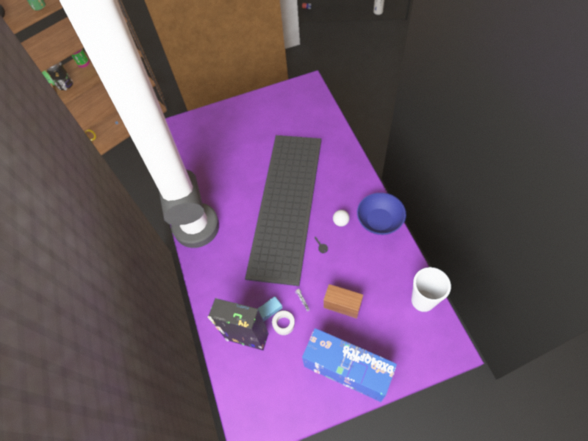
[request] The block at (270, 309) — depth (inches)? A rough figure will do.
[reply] about 40in
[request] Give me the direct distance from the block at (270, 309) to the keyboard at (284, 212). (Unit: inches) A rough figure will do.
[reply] about 10in
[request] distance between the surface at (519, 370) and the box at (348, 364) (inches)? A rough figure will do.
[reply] about 44in
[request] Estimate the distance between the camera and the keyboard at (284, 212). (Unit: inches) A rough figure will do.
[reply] about 45in
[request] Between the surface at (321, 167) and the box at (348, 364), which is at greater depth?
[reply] the surface at (321, 167)
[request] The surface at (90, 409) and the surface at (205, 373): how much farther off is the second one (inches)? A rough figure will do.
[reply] about 39in
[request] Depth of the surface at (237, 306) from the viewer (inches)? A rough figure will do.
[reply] about 34in
